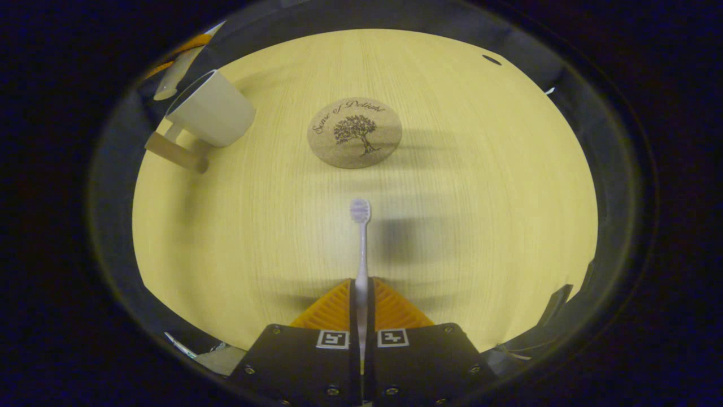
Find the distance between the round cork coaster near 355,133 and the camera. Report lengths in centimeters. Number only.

16.6

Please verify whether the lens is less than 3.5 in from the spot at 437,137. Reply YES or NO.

NO

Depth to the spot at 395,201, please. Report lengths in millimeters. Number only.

156

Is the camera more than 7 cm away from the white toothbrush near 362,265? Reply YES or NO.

YES

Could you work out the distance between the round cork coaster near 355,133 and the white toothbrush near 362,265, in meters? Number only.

0.141

